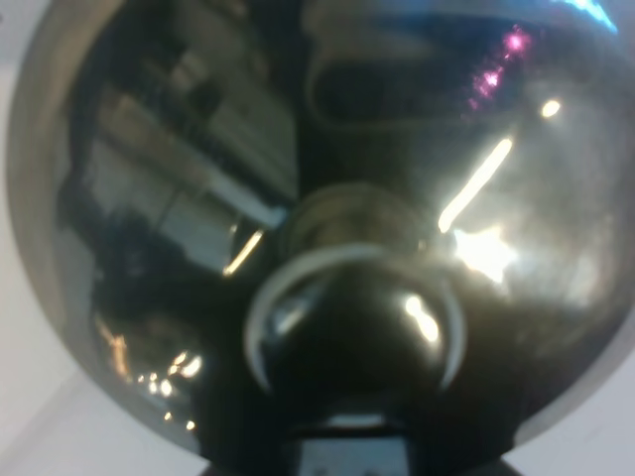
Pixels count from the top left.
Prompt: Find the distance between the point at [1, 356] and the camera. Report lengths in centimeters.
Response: Close to 38.9 cm.

